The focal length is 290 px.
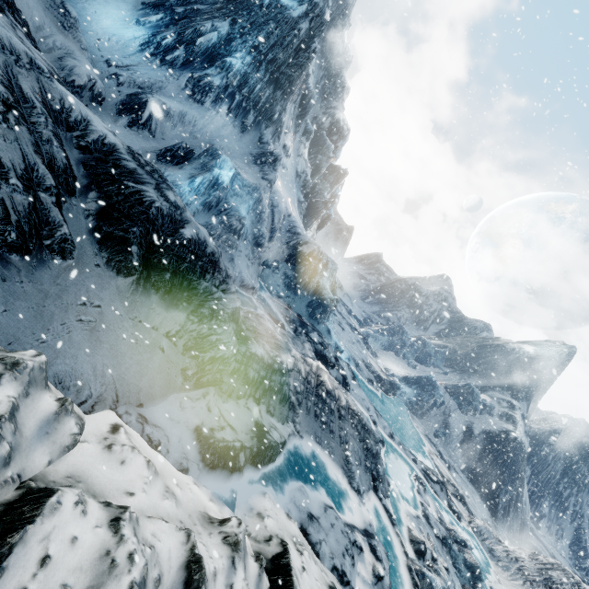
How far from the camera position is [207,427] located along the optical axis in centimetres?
803

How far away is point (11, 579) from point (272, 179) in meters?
23.4

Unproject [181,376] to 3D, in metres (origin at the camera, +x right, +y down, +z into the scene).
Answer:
(-3.20, 2.34, 8.36)

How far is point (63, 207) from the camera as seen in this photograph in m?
7.25

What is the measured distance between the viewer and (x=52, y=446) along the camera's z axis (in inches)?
179

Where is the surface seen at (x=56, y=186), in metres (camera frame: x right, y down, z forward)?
(-5.77, -2.62, 7.14)

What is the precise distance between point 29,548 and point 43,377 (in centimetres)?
247

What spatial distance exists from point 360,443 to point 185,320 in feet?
37.0

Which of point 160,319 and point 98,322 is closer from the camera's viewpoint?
point 98,322

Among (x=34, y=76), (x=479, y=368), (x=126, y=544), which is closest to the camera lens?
(x=126, y=544)

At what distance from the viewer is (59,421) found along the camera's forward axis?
475cm

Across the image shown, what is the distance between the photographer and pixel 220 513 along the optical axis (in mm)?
6617

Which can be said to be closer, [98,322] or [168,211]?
[98,322]

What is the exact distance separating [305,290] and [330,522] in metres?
18.3

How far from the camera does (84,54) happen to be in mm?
16547

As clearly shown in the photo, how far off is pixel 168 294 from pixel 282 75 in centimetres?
2461

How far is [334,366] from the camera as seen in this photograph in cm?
2256

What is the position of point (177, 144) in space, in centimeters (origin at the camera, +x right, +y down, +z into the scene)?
(-691, -886, 1734)

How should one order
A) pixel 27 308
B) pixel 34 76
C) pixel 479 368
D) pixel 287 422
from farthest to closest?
pixel 479 368 > pixel 287 422 > pixel 34 76 > pixel 27 308

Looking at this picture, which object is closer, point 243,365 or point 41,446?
point 41,446

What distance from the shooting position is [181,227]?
991 centimetres

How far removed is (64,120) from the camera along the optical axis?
8.23m

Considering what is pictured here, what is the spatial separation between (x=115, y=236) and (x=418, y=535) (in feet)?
62.4
